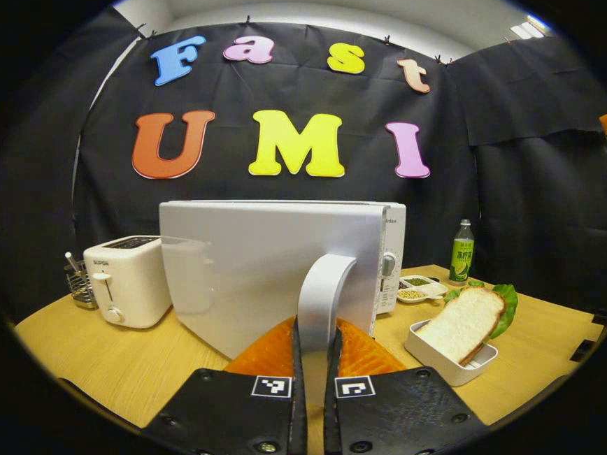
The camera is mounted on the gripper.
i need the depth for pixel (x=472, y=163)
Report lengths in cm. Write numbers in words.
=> Eighty-one centimetres
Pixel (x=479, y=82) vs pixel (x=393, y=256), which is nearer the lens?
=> Pixel (x=393, y=256)
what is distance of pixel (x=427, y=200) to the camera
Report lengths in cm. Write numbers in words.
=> Eighty-two centimetres
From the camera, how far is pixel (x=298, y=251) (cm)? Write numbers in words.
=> Fourteen centimetres
